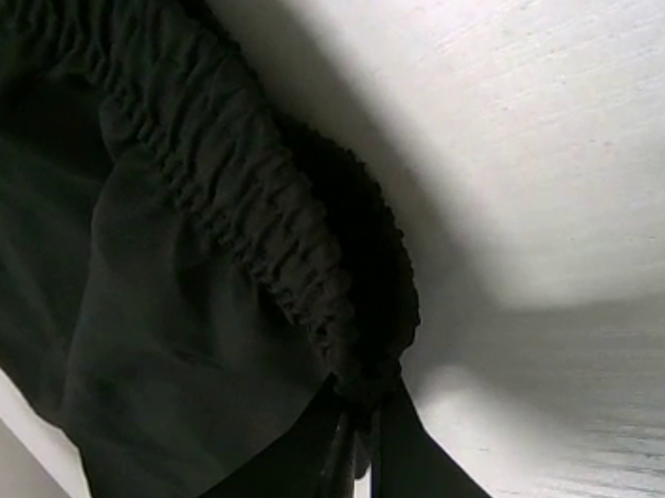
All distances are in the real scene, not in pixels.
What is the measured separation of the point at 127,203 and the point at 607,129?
11.1 cm

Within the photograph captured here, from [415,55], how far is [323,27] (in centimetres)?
1.8

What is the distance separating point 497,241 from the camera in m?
0.121

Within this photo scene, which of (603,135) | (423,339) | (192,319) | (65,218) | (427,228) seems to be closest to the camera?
(603,135)

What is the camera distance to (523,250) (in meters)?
0.118

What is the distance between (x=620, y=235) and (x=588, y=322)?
0.020m

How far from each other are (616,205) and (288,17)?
0.201 ft

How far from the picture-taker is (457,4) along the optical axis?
0.100 metres

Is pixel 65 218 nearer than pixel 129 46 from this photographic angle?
No

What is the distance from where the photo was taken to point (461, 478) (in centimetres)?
8.8

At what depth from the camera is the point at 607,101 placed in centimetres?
9.3

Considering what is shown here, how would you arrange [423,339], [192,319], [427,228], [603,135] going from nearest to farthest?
[603,135] → [427,228] → [423,339] → [192,319]

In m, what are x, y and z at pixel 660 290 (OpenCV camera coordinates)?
(0.048, 0.006, 0.104)

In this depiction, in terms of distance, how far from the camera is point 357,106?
126mm

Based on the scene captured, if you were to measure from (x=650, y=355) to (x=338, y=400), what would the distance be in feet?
0.168

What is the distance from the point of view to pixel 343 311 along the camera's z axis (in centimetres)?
13.1

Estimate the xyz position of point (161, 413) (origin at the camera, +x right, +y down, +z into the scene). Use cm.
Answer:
(-5.5, 5.4, 24.5)

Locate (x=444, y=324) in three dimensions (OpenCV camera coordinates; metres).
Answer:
(0.022, 0.015, 0.146)

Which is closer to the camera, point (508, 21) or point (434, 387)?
point (508, 21)

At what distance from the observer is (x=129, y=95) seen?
154 mm

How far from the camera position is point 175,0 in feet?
0.443

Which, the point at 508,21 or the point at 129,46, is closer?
the point at 508,21
